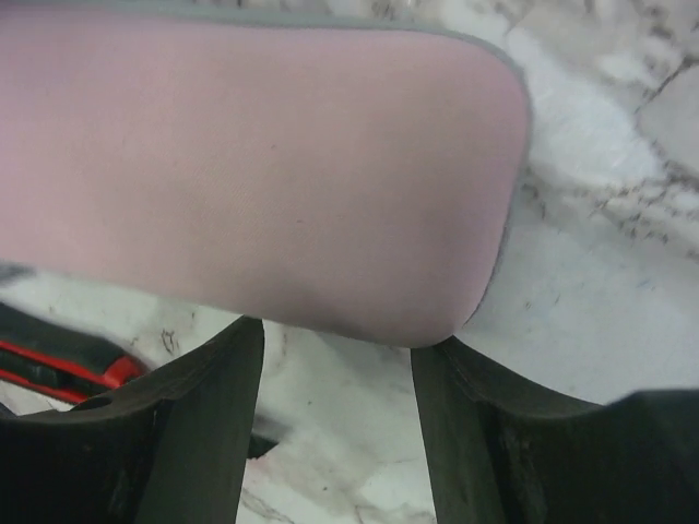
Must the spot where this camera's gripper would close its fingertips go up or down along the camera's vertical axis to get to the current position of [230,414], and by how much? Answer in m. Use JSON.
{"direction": "down", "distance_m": 0.018}

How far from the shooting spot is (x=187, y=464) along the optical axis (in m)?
0.080

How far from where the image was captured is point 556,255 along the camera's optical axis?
0.136 m

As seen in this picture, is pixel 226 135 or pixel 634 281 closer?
pixel 226 135

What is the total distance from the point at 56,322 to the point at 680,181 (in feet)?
0.827

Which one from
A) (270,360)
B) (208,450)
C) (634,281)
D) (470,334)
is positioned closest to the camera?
(208,450)

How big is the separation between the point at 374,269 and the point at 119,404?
56 mm

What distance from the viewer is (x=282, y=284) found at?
0.102 meters

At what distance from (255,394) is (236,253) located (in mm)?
52

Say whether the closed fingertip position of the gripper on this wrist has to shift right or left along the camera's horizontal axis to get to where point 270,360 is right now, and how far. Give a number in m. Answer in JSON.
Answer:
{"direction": "left", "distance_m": 0.028}

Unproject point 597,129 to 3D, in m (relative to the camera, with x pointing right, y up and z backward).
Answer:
(0.069, 0.038, -0.119)

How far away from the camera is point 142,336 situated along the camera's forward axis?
19.2 cm

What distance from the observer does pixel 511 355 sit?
153 millimetres

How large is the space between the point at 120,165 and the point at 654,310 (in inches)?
6.30

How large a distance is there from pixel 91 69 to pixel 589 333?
162 millimetres

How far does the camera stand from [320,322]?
10.5 centimetres

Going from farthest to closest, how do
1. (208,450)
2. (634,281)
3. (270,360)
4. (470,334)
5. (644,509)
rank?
1. (270,360)
2. (470,334)
3. (634,281)
4. (208,450)
5. (644,509)

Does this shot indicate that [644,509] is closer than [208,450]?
Yes

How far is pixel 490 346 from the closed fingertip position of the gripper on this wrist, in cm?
5.7

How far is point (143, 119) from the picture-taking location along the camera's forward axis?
99mm

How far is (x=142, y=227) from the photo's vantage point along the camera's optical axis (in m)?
0.105

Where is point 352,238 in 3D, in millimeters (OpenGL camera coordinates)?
(0, 6, -96)

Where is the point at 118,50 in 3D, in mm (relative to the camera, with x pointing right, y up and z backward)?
(-54, 49, -97)

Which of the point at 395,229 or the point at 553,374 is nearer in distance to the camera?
the point at 395,229

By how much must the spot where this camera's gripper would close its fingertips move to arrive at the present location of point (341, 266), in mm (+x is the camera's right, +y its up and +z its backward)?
(4, 19, 51)

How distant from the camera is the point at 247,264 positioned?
10.2 cm

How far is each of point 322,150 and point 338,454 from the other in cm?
14.8
